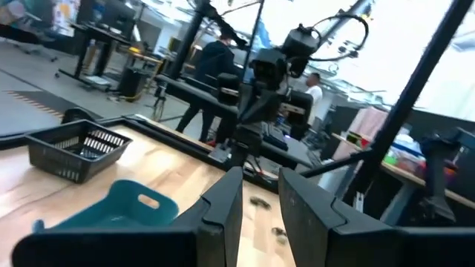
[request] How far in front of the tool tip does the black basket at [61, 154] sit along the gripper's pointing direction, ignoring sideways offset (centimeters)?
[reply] 23.6 centimeters
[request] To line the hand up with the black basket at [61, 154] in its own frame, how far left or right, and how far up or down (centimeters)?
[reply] Left: 28.4 centimeters / down: 9.7 centimeters
